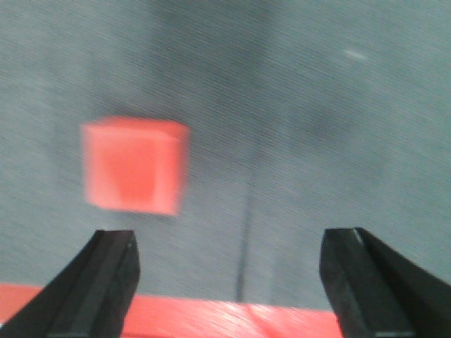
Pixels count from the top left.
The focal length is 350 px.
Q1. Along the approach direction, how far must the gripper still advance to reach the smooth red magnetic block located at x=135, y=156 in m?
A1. ~0.032m

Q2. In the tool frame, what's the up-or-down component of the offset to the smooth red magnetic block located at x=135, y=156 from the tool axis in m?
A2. up 0.020m

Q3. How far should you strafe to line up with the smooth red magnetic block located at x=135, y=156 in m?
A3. left 0.036m

